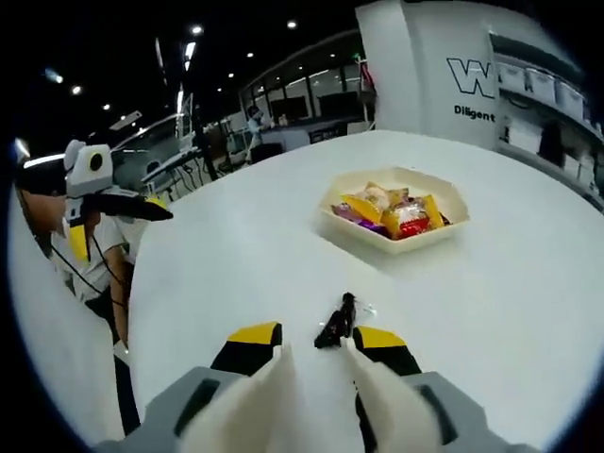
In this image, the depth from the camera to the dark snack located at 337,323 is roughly 6 in.
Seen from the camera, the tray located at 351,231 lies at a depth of 9 in.
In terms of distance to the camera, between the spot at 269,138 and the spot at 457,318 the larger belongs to the spot at 269,138.
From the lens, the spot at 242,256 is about 10 in away.
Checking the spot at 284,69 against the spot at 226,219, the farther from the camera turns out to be the spot at 284,69.
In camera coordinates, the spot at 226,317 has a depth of 7 in.
